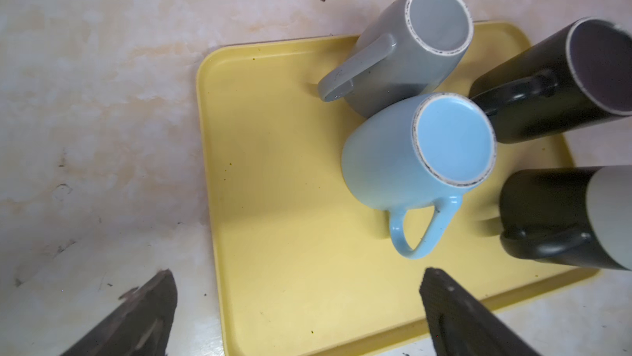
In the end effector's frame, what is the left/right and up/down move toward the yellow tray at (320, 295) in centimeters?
Right 2.1 cm, down 12.6 cm.
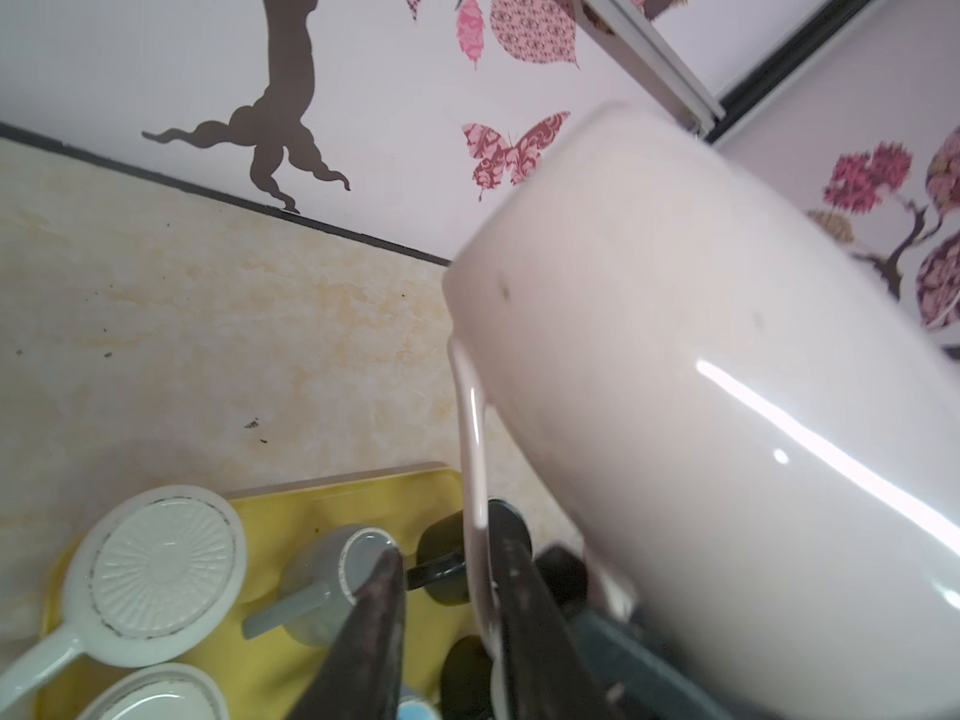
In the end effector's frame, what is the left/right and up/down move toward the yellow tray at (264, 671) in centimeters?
Left 14.3 cm, down 26.7 cm.
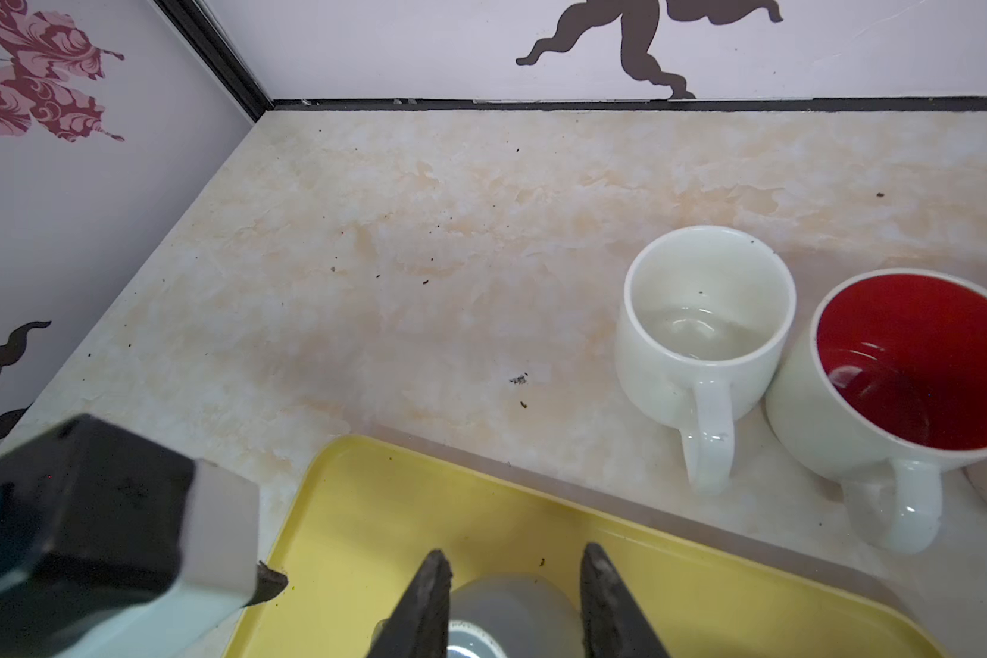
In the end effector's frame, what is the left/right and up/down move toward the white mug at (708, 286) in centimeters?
Right 12.7 cm, up 0.1 cm.
